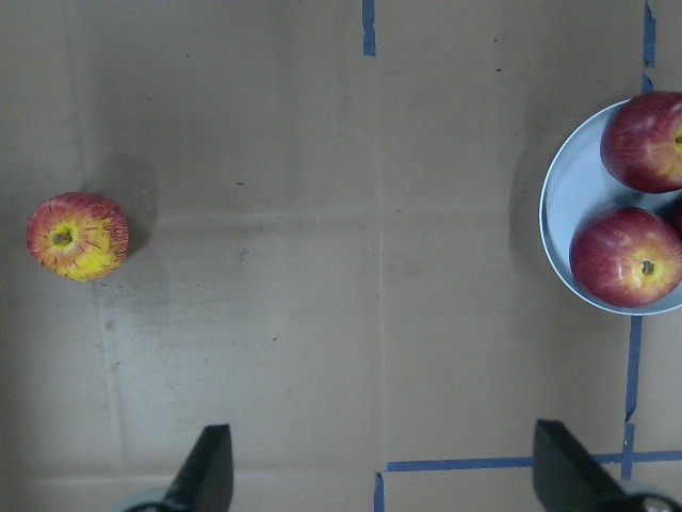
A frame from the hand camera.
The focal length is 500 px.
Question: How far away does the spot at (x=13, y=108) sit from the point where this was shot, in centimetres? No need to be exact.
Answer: 41cm

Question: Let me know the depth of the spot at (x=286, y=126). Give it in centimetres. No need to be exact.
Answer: 42cm

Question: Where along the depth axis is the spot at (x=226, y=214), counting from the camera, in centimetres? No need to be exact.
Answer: 43cm

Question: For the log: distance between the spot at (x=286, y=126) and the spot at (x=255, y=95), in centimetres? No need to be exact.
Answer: 4cm

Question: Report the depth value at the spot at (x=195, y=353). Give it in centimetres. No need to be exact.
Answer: 45cm

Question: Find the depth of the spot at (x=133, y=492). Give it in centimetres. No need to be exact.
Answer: 47cm

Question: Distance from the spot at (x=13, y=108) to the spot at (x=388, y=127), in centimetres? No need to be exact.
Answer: 32cm

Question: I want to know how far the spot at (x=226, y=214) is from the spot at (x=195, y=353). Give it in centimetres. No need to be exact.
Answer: 13cm

